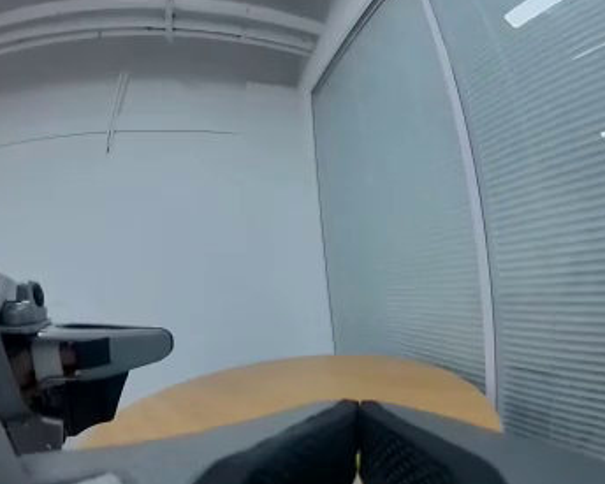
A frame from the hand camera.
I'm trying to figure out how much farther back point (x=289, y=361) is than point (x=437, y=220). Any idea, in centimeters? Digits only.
23
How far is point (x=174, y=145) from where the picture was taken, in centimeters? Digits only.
176
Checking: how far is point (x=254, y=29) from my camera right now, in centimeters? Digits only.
167
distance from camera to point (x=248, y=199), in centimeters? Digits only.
177
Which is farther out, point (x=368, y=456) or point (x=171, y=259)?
point (x=171, y=259)
